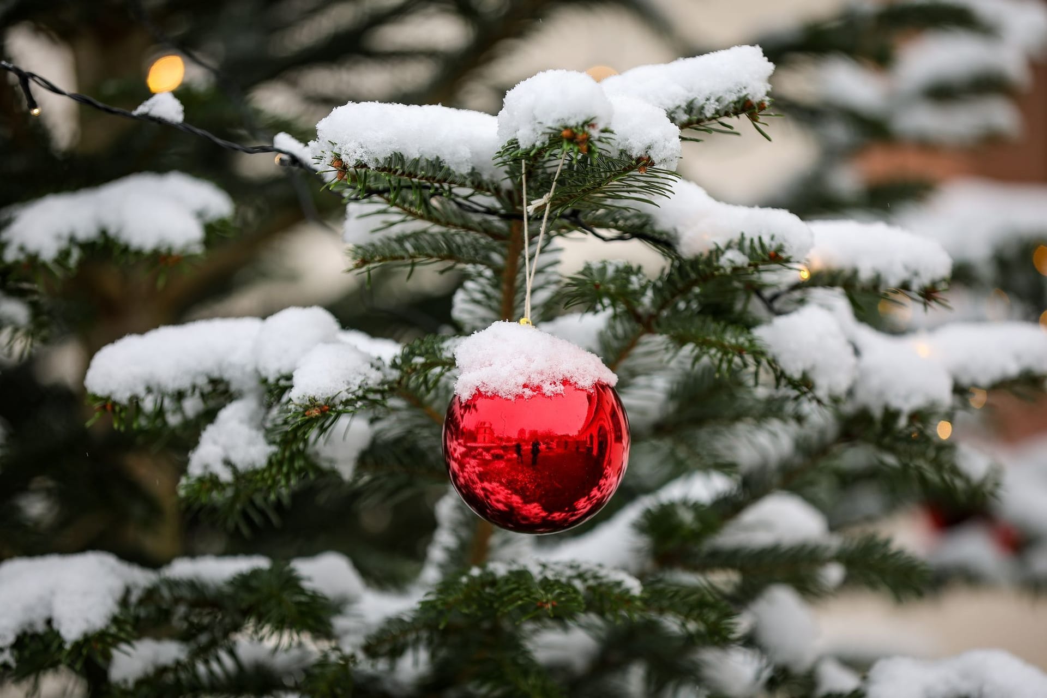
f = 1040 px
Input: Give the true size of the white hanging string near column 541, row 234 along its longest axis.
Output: 81 millimetres
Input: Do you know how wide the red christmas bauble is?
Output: 78 millimetres
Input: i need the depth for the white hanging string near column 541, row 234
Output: 443 millimetres
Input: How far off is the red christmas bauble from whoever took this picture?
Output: 441 millimetres
